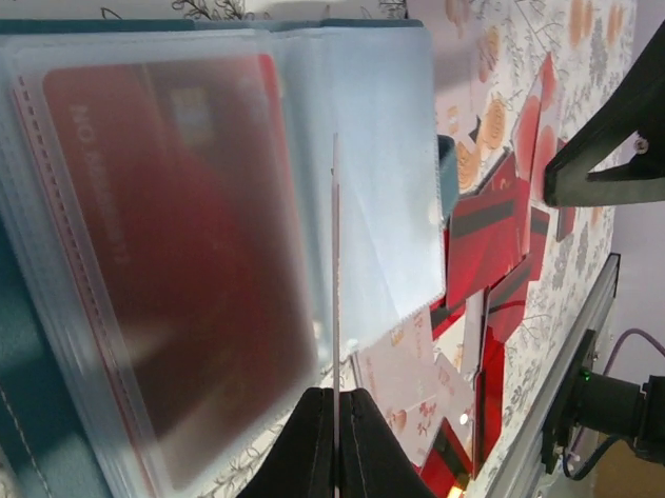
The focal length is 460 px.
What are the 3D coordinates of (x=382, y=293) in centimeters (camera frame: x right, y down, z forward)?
(1.6, 1.4, 14.8)

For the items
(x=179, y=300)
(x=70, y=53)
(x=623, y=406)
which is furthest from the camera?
(x=623, y=406)

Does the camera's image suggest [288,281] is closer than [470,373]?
Yes

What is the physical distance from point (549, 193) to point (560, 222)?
27.5cm

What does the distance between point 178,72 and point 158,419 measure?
0.230 feet

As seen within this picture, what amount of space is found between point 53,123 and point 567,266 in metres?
0.465

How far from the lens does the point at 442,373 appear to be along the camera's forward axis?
9.33 inches

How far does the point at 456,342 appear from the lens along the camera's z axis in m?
0.248

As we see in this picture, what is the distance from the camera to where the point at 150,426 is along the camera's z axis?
9.4 centimetres

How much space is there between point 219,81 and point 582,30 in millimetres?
376

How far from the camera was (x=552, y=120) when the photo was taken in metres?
0.328

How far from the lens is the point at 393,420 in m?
0.200

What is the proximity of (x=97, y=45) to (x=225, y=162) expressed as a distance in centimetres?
3.1

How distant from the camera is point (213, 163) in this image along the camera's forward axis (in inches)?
3.73

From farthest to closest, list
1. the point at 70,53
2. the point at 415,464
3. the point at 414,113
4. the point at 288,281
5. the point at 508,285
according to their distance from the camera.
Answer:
the point at 508,285, the point at 415,464, the point at 414,113, the point at 288,281, the point at 70,53

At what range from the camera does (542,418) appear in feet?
1.446

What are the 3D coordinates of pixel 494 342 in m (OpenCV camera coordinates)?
(0.105, 0.061, 0.295)

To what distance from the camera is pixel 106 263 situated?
81 mm

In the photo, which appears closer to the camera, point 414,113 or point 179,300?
point 179,300

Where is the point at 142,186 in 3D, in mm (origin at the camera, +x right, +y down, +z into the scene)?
(-35, -11, 83)

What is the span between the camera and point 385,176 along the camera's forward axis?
140 millimetres

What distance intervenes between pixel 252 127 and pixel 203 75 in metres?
0.016

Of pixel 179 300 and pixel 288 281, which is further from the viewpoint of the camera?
pixel 288 281
